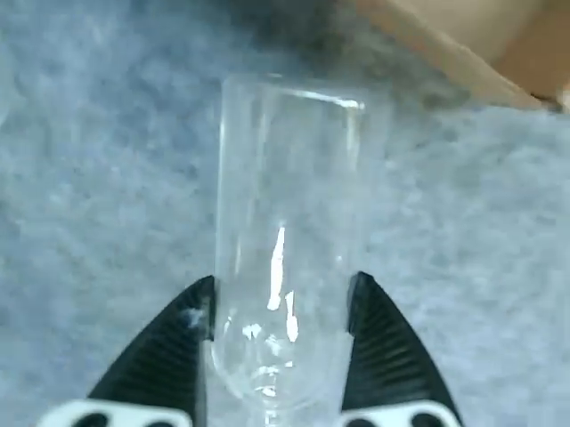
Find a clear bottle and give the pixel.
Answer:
(285, 179)

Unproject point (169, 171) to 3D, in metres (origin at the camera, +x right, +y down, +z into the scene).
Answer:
(-0.046, -0.016, 0.148)

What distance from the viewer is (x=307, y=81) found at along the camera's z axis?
142 millimetres

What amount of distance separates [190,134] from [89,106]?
35mm

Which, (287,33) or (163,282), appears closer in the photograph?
(287,33)

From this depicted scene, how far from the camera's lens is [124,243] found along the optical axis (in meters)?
0.155

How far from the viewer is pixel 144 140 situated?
14.4 cm

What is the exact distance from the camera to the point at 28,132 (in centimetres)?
14.0

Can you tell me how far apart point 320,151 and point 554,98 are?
0.240 feet

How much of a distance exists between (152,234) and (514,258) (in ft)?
0.486

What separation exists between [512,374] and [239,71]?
0.595 ft

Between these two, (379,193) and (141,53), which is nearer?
(141,53)

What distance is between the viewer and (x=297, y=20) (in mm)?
137

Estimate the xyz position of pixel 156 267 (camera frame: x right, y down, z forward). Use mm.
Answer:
(-55, 21, 159)

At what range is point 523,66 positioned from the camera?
12.5cm

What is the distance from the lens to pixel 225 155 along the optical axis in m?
0.148

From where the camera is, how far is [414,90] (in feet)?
0.477
